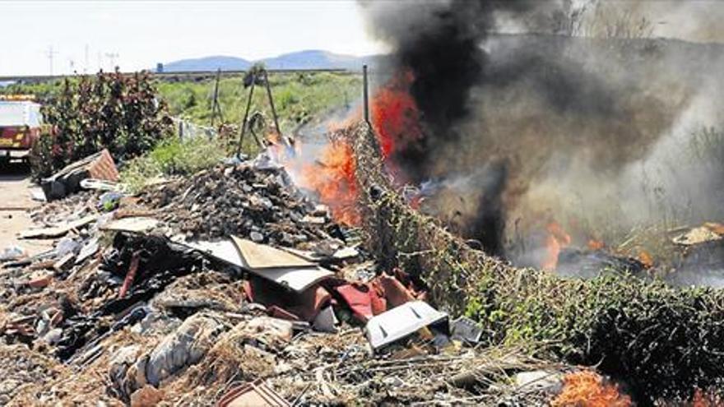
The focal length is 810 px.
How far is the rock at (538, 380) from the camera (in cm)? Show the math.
Edges: (512, 379), (562, 382)
Physical size ≈ 35.1 cm
Size in pixels = √((562 − 512)² + (382 − 379)²) = 50 px
Depth = focal length × physical size / size in pixels = 810 × 35.1 / 50 = 568.6 cm
